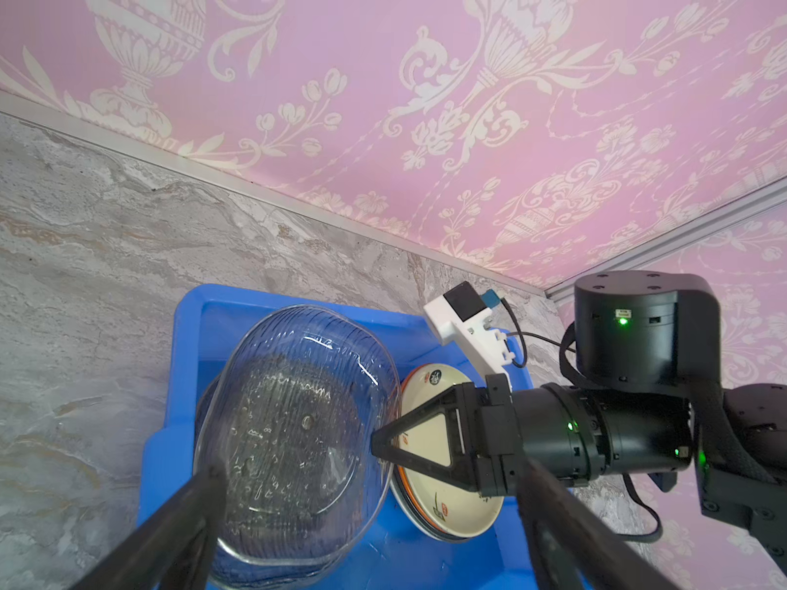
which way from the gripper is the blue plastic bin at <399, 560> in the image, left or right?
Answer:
right
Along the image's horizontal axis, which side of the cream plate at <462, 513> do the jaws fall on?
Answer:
left
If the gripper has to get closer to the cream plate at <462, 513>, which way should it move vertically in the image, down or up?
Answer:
down
